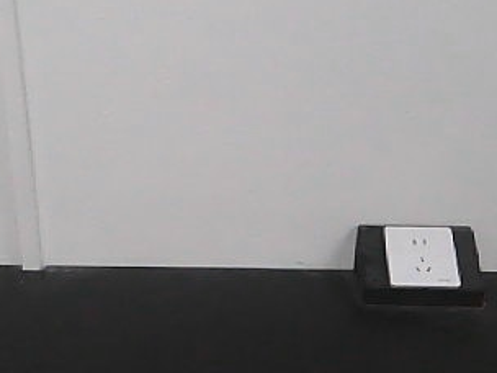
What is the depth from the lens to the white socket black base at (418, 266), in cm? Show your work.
True span: about 10.4 cm
Edges: (418, 226), (418, 306)
Span in pixels = 306 - 226 = 80 px
Focal length: about 800 px
Distance = focal length * true span / span in pixels = 800 * 10.4 / 80 = 104.0 cm
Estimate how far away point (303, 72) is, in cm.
97.2
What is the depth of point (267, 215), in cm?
105.7
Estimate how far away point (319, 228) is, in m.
1.058
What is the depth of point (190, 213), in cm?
106.0
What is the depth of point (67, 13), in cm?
95.1
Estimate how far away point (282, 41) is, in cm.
95.8
